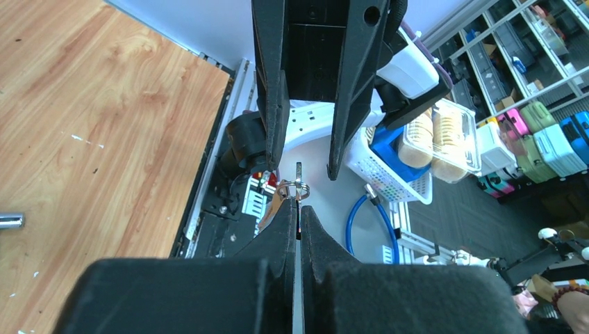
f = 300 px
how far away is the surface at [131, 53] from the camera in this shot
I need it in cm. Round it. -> I'd say 55 cm.
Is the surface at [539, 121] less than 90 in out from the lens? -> No.
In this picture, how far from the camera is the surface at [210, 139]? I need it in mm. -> Roughly 579 mm.
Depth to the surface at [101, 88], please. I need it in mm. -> The camera is 487 mm from the surface at [101, 88].
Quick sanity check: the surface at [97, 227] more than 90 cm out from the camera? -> No.
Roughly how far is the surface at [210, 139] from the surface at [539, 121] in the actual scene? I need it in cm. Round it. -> Around 418 cm.
